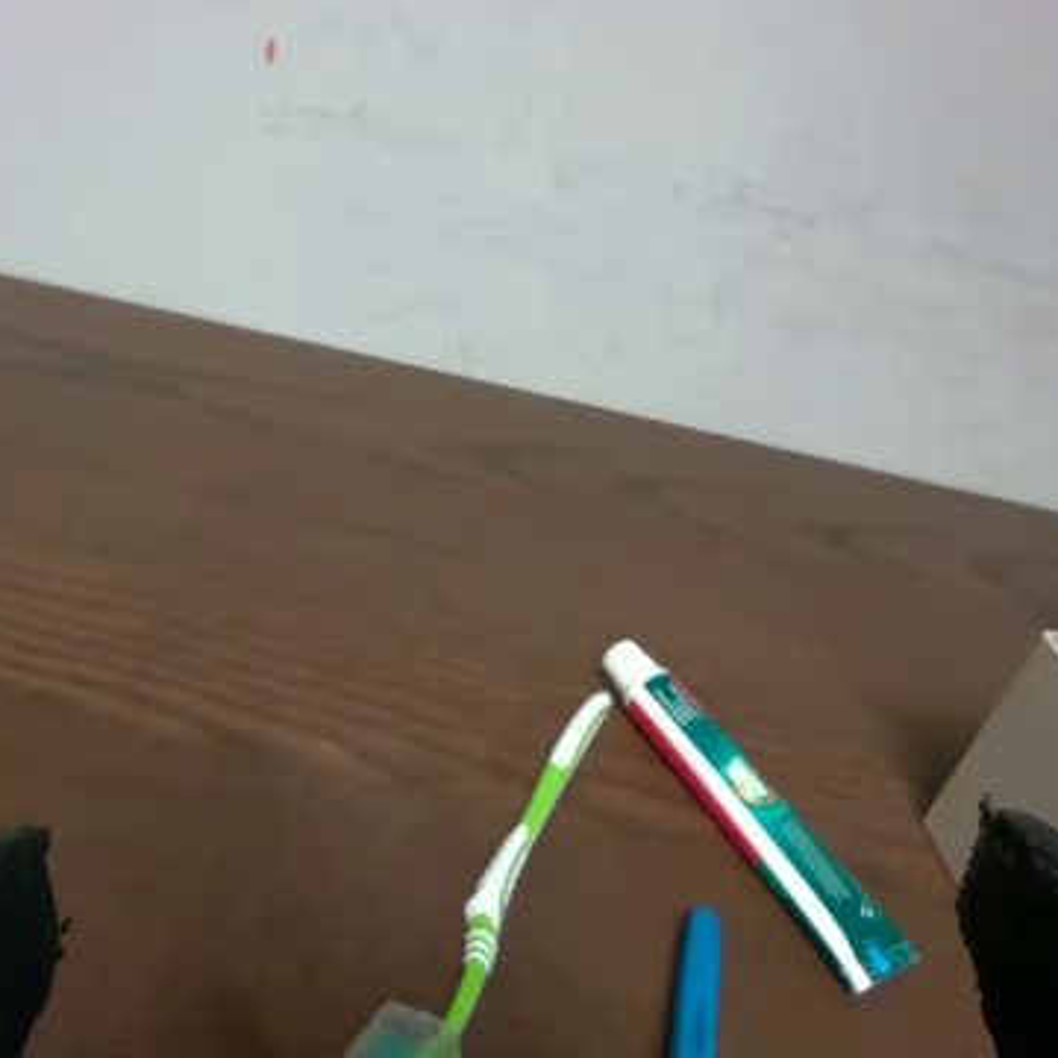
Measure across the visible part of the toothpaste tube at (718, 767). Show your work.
Actual size ≈ 14.3 cm
Edges: (619, 645), (887, 976)
Size in the image = √((887 - 619)² + (976 - 645)²) = 426 px
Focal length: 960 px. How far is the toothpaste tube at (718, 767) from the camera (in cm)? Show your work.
Distance = focal length × actual size / size in the image = 960 × 14.3 / 426 = 32.2 cm
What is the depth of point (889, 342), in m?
0.581
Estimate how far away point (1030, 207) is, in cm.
53.4
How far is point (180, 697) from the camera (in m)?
0.336
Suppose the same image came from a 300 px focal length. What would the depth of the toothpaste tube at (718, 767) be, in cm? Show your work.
Distance = focal length × actual size / size in the image = 300 × 14.3 / 426 = 10.1 cm
